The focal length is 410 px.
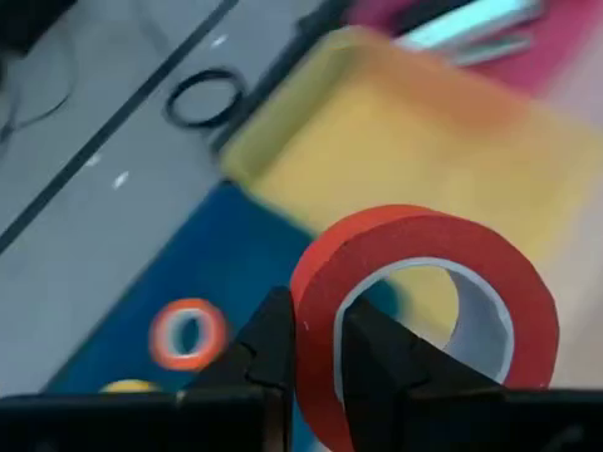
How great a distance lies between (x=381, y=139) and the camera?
427 millimetres

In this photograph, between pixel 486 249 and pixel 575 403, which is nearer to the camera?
pixel 575 403

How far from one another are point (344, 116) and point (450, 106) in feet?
0.36

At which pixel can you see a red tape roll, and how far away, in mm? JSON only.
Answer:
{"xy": [418, 313], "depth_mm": 352}

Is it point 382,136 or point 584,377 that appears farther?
point 382,136

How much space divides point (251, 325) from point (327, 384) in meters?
0.02

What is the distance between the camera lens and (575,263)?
35.0 centimetres

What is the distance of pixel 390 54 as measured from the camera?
15.40 inches

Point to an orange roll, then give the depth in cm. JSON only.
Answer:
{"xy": [186, 333], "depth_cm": 35.5}

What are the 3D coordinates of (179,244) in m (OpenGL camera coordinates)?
(-0.111, -0.016, -0.361)

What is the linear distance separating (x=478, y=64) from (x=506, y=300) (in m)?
0.41

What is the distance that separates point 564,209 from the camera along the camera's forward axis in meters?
0.35

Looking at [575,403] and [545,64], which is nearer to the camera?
[575,403]

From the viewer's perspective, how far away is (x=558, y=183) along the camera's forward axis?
368mm

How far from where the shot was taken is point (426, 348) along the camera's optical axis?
7.2 centimetres

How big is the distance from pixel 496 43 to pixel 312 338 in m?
0.44

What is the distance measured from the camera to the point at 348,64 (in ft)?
1.44

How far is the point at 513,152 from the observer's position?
0.38 metres

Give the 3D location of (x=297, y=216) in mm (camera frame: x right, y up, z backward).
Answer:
(-5, 9, -407)
